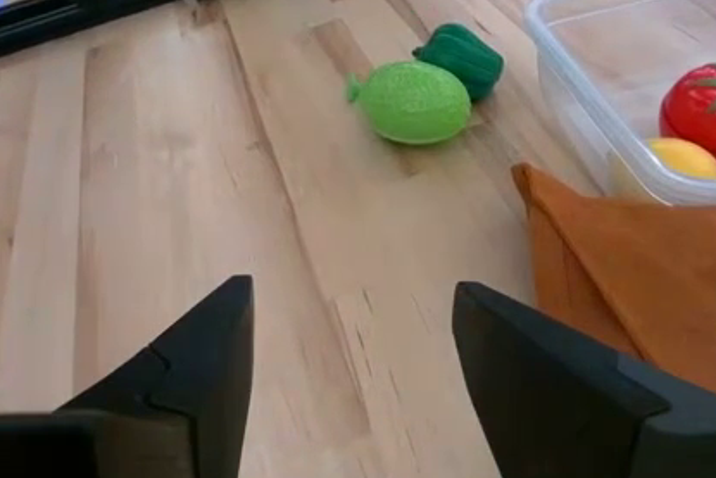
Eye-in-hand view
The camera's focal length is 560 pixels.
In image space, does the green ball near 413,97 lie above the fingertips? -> yes
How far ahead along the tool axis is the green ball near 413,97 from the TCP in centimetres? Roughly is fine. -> 24 centimeters
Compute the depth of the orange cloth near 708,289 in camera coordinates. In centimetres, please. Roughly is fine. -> 20 centimeters
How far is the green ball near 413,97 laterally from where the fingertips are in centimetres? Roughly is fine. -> 6 centimeters to the right
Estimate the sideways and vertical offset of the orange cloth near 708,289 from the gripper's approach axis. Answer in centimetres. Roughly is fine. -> 14 centimeters to the right, 4 centimeters down
